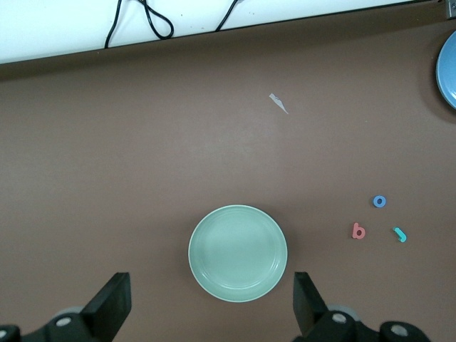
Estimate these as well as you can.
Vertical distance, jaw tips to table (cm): 41
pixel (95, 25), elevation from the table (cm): 5
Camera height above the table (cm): 57
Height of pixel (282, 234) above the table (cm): 3
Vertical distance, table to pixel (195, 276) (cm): 3
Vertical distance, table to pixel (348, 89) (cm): 0
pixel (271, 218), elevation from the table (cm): 3
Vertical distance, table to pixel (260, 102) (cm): 0
